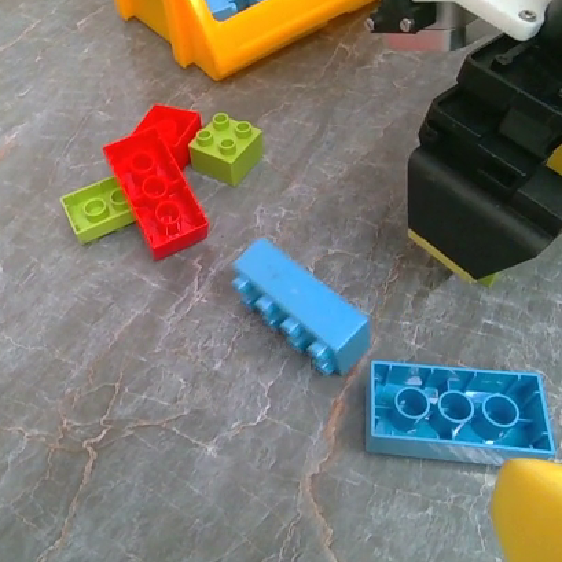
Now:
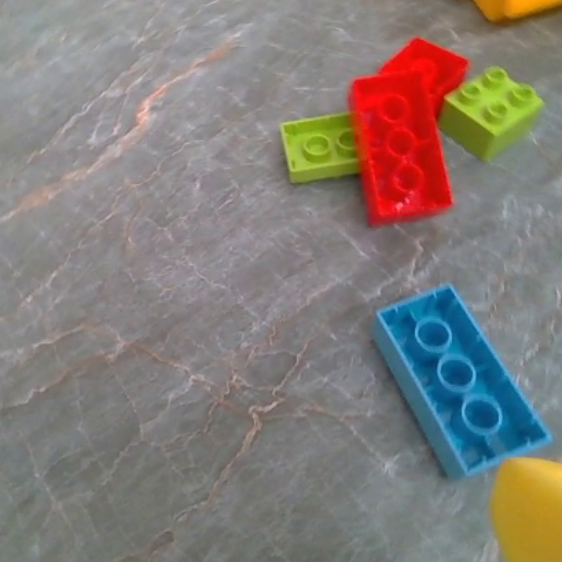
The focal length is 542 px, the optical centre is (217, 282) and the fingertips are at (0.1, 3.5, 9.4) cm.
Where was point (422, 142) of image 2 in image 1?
[173, 182]
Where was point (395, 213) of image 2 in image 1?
[167, 243]
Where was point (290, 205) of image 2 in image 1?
[86, 263]
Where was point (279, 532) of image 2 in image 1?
[131, 540]
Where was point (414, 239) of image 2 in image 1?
[192, 261]
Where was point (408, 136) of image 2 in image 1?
[160, 181]
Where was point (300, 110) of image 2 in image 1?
[78, 184]
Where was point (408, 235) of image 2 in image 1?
[187, 259]
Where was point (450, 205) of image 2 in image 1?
[209, 225]
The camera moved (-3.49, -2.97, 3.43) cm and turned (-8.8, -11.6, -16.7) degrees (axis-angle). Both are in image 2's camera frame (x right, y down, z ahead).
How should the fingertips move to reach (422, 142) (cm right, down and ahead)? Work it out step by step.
In image 1: (173, 182)
Lens distortion: small
With the camera's turn undone = (173, 182) rotated by (8.8, 11.6, 16.7) degrees = (327, 100)
Shift in x = 327 - 422 = -95 px
Pixels from centre = 327 - 217 = 110 px
Depth = (focal length · move right - pixels from centre · move ahead) / shift = (542 · (-3.49) - 110 · 3.43) / (-95) = (-1891.58 - 377.3) / (-95) = -2268.88 / (-95) = 23.9 cm
Right of the camera = (x - centre x) · depth / focal length = (422 - 217) · 23.9 / 542 = 9.0 cm
Down from the camera = (y - centre y) · depth / focal length = (142 - 282) · 23.9 / 542 = -6.2 cm
From the fingertips = (right, down, depth) - fingertips = (9.0, -6.2, 23.9) - (0.1, 3.5, 9.4) = (8.9, -9.7, 14.5) cm
Between the fingers? no
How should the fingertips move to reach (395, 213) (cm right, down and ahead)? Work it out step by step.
In image 1: (167, 243)
Lens distortion: small
With the camera's turn undone = (167, 243) rotated by (8.8, 11.6, 16.7) degrees = (302, 161)
Shift in x = 302 - 395 = -93 px
Pixels from centre = 302 - 217 = 85 px
Depth = (focal length · move right - pixels from centre · move ahead) / shift = (542 · (-3.49) - 85 · 3.43) / (-93) = (-1891.58 - 291.55) / (-93) = -2183.13 / (-93) = 23.5 cm
Right of the camera = (x - centre x) · depth / focal length = (395 - 217) · 23.5 / 542 = 7.7 cm
Down from the camera = (y - centre y) · depth / focal length = (213 - 282) · 23.5 / 542 = -3.0 cm
From the fingertips = (right, down, depth) - fingertips = (7.7, -3.0, 23.5) - (0.1, 3.5, 9.4) = (7.6, -6.5, 14.1) cm
Between the fingers? no
